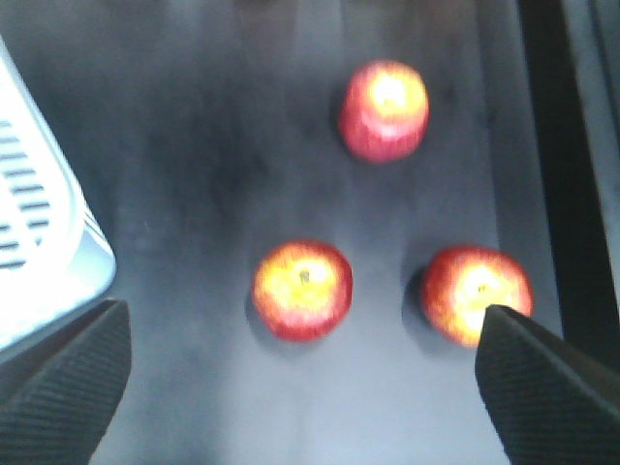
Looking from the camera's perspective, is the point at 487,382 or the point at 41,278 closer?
the point at 487,382

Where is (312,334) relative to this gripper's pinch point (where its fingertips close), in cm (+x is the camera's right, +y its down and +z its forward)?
(-0.1, 5.0, 21.0)

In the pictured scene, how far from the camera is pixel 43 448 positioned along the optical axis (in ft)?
0.265

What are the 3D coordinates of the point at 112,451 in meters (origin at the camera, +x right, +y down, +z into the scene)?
(-0.151, 0.175, 0.361)

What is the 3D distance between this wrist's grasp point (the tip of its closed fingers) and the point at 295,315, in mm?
205

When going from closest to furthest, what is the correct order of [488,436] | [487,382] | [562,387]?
[562,387]
[487,382]
[488,436]

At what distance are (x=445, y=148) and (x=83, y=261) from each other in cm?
31.7

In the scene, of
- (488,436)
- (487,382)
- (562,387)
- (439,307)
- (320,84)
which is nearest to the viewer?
(562,387)

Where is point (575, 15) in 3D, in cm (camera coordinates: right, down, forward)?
(22.4, -17.3, 41.1)

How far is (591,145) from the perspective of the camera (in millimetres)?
376

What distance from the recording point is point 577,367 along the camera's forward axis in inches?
3.46

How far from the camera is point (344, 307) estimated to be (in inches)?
13.14

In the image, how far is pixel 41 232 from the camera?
10.15 inches

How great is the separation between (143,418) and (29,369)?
32.4 cm

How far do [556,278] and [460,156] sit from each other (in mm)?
134

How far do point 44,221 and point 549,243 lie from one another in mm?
390

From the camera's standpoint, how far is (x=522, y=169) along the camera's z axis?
1.453 ft

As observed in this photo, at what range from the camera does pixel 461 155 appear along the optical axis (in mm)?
444

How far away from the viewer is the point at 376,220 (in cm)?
42.2

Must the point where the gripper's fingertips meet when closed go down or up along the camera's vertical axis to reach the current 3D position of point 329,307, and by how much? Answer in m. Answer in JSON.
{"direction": "down", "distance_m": 0.031}

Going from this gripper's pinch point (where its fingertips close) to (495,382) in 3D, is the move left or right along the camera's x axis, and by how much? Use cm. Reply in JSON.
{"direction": "right", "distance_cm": 4.2}

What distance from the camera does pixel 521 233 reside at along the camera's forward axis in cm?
42.4

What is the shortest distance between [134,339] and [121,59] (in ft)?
0.857

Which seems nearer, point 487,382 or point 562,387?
point 562,387

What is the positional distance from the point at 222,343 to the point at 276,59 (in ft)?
0.886

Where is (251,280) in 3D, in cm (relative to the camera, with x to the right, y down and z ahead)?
(-5.2, 5.2, 40.1)
